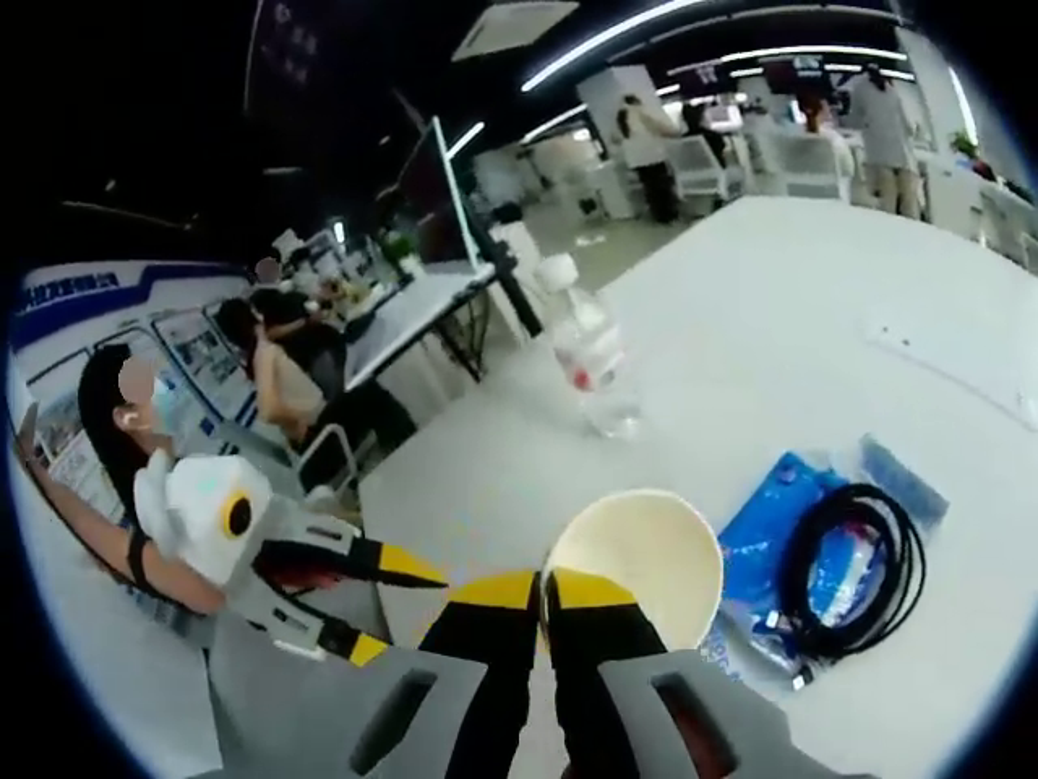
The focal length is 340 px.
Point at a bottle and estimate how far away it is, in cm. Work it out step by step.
Position in the image: (581, 328)
Endpoints: (556, 358), (619, 337)
Span in pixels = sqrt((619 - 556)^2 + (358 - 337)^2) = 66 px
True span: about 5.5 cm
Depth = focal length * true span / span in pixels = 340 * 5.5 / 66 = 28.3 cm
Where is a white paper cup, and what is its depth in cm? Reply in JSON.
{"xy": [643, 539], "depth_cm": 11.6}
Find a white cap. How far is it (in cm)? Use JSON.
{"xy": [557, 275], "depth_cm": 24.1}
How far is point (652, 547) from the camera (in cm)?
11.5
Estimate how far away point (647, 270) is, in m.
0.586
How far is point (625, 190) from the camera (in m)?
3.197
